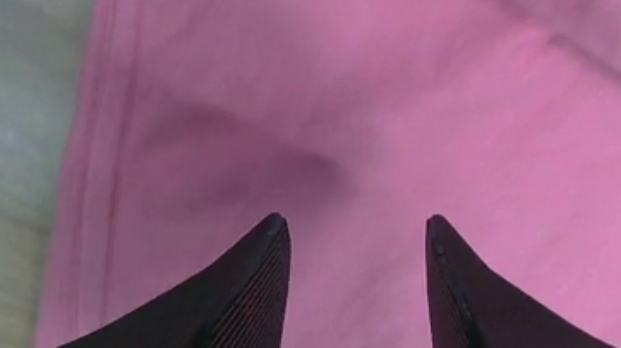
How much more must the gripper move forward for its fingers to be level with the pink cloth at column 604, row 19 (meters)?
Around 0.075 m to go.
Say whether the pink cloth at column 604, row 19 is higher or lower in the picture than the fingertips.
In the picture, the pink cloth at column 604, row 19 appears higher than the fingertips.
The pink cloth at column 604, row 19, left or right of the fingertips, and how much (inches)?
It's 2.8 in to the right.
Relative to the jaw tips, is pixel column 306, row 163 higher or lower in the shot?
In the shot, pixel column 306, row 163 appears higher than the jaw tips.
